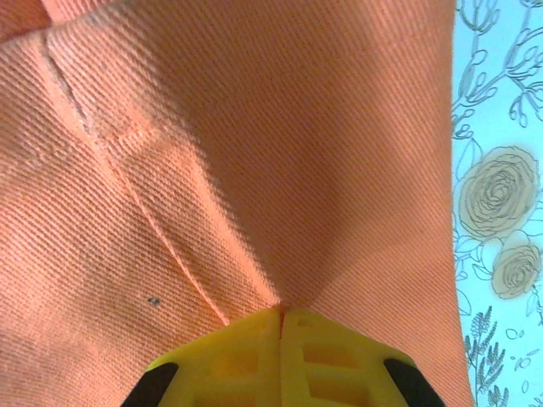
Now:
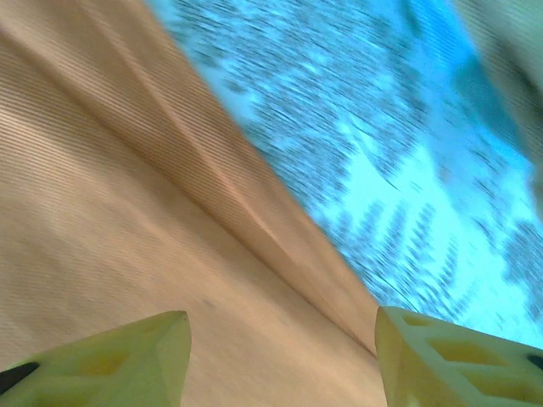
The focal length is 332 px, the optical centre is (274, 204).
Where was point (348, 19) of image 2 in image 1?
out of view
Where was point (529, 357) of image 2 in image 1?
on the gripper
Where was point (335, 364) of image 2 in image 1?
out of view
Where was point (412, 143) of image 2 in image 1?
out of view
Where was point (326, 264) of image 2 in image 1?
out of view
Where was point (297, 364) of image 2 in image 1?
out of view
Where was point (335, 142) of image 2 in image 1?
out of view
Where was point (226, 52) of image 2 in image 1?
out of view
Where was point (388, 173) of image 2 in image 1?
out of view
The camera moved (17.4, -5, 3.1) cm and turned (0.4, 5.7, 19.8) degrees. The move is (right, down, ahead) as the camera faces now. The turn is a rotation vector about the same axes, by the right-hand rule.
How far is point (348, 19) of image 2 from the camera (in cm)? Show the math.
Same point in image 1: out of view, so can't triangulate
Estimated depth ~ 14.8 cm
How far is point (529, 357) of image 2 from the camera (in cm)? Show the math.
Same point in image 1: it moves with the camera, so can't triangulate
Estimated depth ~ 6.2 cm
